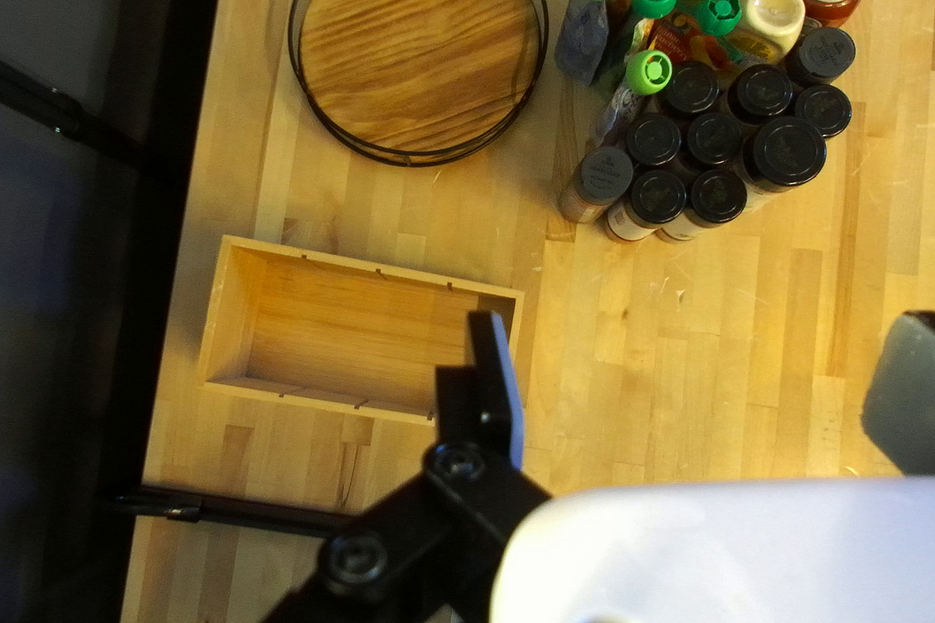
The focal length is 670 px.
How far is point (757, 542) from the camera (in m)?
0.073
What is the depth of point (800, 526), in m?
0.075
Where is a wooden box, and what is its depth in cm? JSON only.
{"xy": [335, 328], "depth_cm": 63.9}
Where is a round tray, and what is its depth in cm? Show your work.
Location: (417, 27)
Edges: (289, 48), (546, 48)
Apparent span = 546 − 289 = 257 px
Real span ≈ 24.8 cm
Depth = focal length × real span / apparent span = 670 × 24.8 / 257 = 64.7 cm
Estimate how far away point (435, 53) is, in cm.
63.9
